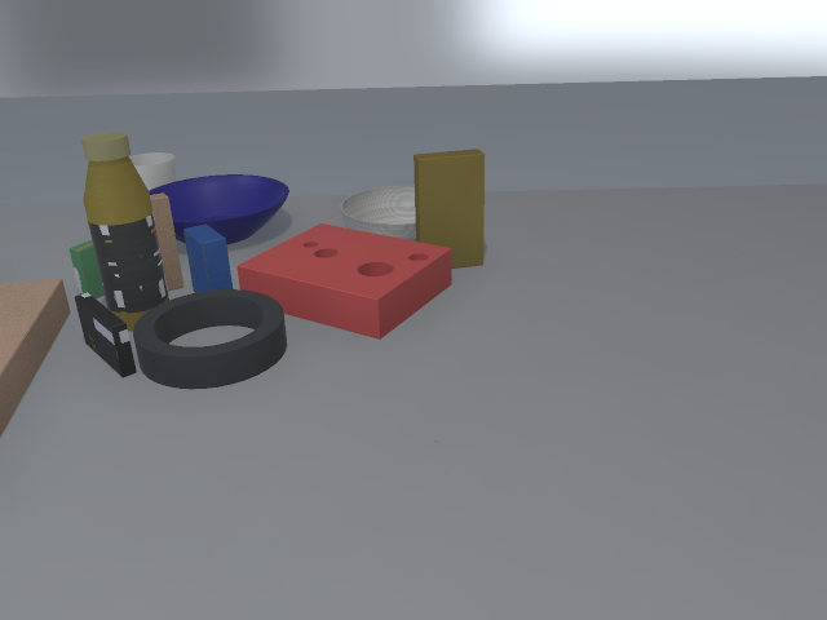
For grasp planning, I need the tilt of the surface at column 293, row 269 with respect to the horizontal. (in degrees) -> 0°
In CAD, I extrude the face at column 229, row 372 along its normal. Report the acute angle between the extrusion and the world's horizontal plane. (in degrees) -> 0°
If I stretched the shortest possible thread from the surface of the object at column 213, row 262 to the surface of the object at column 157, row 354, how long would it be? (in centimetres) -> 1.8cm
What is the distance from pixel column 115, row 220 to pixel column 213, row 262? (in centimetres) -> 8.1cm
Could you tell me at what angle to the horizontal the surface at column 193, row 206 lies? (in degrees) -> 42°
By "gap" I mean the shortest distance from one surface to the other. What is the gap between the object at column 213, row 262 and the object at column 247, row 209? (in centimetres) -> 5.7cm
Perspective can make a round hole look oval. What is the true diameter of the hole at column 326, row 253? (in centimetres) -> 2.0cm
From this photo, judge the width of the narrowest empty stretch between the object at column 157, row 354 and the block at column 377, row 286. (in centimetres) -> 1.8cm
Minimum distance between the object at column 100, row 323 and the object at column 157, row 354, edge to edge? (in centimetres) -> 0.3cm
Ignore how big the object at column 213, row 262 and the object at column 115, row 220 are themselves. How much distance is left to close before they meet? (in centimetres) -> 2.7cm
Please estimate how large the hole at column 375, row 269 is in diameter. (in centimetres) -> 2.8cm
